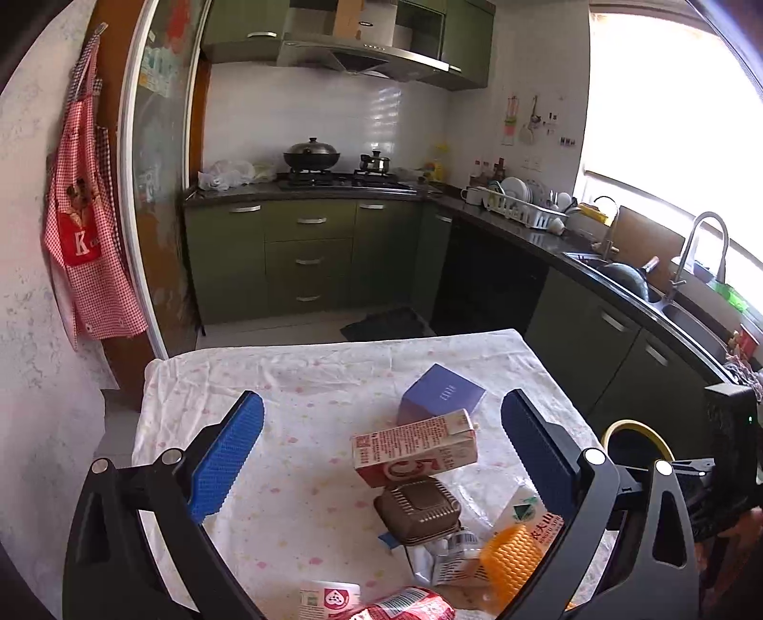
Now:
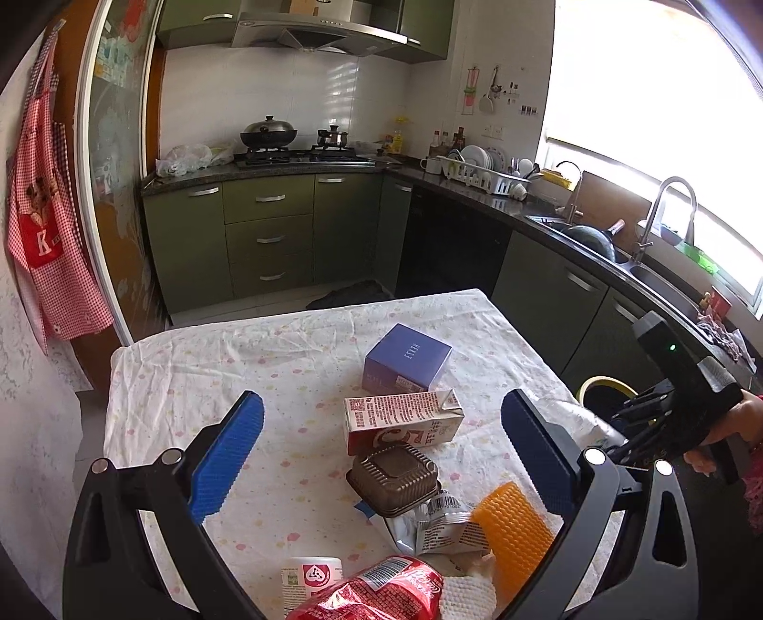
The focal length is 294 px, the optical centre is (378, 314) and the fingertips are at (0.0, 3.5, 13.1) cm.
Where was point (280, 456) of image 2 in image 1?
[310, 483]
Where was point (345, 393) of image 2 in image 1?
[377, 427]
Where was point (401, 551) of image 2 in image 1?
[418, 582]
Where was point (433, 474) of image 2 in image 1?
[457, 512]
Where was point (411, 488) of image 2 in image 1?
[434, 521]
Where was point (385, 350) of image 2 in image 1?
[422, 391]
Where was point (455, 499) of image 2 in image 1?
[474, 536]
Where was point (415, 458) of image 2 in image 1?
[442, 495]
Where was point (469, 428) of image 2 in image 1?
[495, 469]
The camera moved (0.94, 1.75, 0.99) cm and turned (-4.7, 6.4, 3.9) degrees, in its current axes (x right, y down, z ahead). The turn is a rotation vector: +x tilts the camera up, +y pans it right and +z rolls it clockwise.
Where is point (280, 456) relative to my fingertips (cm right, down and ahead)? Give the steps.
Match in image 1: (310, 483)
Lens distortion: too large to triangulate
Estimated depth ≈ 25.9 cm
Right of the camera ≈ -9.8 cm
Down from the camera ≈ 14.2 cm
Offset = (right, down, depth) - fingertips = (-9.8, 14.2, 25.9) - (0.0, 3.5, 13.1) = (-9.8, 10.7, 12.8) cm
Would the fingertips close on that exact spot? no
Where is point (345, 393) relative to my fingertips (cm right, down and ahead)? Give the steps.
Match in image 1: (377, 427)
Lens distortion: small
With the camera's turn undone = (377, 427) rotated by (4.7, -6.4, -3.9) degrees = (351, 402)
Parallax in y = 402 - 393 = 9 px, too small to triangulate
Estimated depth ≈ 34.0 cm
Right of the camera ≈ -3.9 cm
Down from the camera ≈ 9.4 cm
Offset = (right, down, depth) - fingertips = (-3.9, 9.4, 34.0) - (0.0, 3.5, 13.1) = (-3.9, 5.9, 20.9) cm
Would the fingertips close on that exact spot? no
